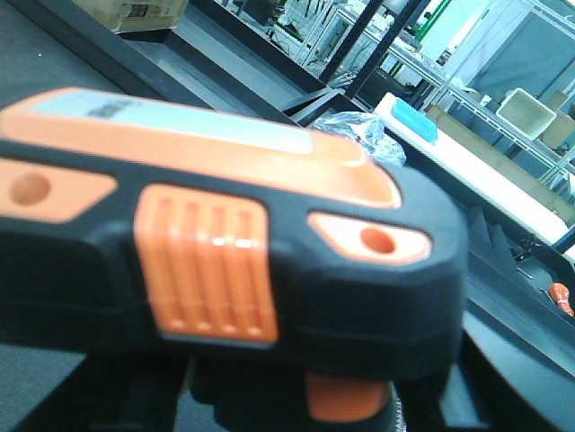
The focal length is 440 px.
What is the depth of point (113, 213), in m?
0.060
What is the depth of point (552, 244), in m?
1.805
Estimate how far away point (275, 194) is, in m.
0.067
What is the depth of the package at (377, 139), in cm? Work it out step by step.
True size ≈ 28.2 cm
Edges: (330, 114), (403, 153)
Size in the image = √((403 - 330)² + (153 - 114)²) = 83 px
Depth = focal length × true size / size in the image = 440 × 28.2 / 83 = 149.5 cm
